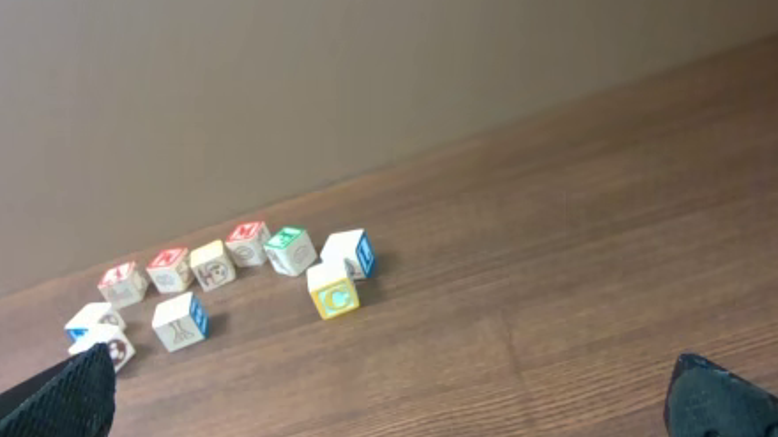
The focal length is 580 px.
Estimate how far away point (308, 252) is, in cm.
50.1
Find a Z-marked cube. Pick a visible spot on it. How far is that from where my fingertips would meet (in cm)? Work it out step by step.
Where the fingertips would meet: at (389, 380), depth ≈ 9.5 cm
Z-marked cube: at (181, 315), depth ≈ 44.1 cm
Ahead = object depth - fingertip depth = 44.1 - 9.5 = 34.6 cm
Right of the fingertips ≈ -16.1 cm
Down from the fingertips ≈ 7.8 cm
Straight-line distance = √(ahead² + right² + down²) = √(34.6² + (-16.1)² + 7.8²) = 39.0 cm
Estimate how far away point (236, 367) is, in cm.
41.0
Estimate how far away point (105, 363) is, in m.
0.09
